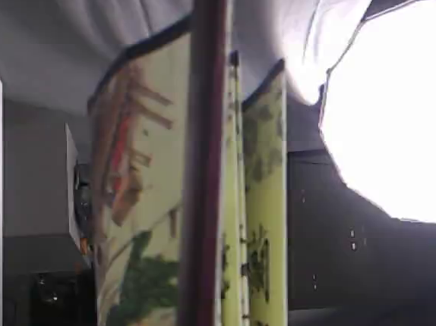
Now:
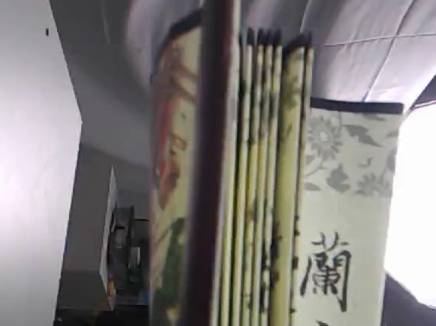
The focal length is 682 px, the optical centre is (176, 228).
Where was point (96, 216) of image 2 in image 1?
[58, 177]
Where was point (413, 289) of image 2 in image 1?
[381, 204]
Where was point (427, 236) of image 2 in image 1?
[392, 151]
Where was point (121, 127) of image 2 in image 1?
[68, 83]
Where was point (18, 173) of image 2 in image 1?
out of view
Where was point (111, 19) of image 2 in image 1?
out of view
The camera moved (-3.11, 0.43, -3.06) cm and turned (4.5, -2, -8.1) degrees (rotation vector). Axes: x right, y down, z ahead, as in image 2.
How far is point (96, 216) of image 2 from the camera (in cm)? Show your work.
In image 1: (58, 177)
Lens distortion: small
Without the rotation = (58, 177) rotated by (-4.5, 2, 8.1) degrees = (87, 216)
Shift in x = 87 − 96 = -9 px, too small to triangulate
Depth by eye ≈ 240.2 cm
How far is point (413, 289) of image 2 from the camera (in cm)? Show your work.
In image 1: (381, 204)
Lens distortion: small
Without the rotation = (381, 204) rotated by (-4.5, 2, 8.1) degrees = (405, 289)
Shift in x = 405 − 413 = -8 px, too small to triangulate
Depth by eye ≈ 301.0 cm
